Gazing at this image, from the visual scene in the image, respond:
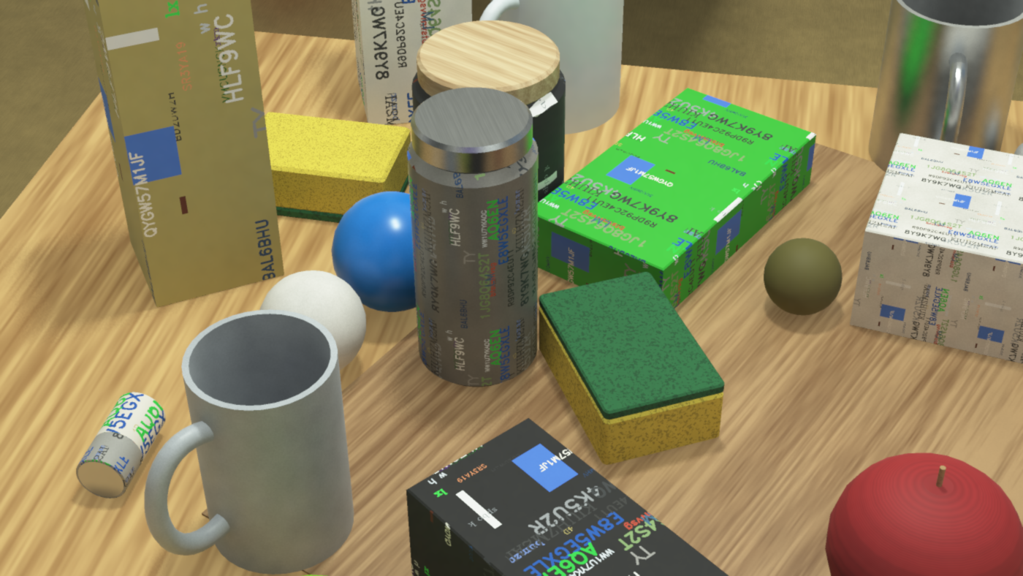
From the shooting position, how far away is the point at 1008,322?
2.678ft

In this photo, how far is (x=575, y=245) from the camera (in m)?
0.869

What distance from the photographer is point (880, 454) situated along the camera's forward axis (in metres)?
0.776

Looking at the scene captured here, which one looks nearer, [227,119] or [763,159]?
[227,119]

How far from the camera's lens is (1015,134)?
1.012m

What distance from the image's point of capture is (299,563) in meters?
0.715

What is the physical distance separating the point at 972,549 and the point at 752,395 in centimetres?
19.4

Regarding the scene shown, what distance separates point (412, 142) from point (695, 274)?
207 mm

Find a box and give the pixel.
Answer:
(674, 196)

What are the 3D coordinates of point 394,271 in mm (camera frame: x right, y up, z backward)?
(-62, 9, -826)

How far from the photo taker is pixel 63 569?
722mm

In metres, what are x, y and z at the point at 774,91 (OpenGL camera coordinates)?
(0.179, 0.134, -1.057)

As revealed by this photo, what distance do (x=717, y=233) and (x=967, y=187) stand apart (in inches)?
5.44

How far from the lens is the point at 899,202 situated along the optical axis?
2.739ft

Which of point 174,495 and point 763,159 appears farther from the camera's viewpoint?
point 763,159

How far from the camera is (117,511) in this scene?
29.55 inches

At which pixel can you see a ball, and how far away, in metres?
(802, 276), 0.835 metres

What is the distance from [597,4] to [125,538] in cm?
44.3

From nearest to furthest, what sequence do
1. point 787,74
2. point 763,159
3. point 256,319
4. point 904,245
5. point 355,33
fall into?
point 256,319
point 904,245
point 763,159
point 355,33
point 787,74
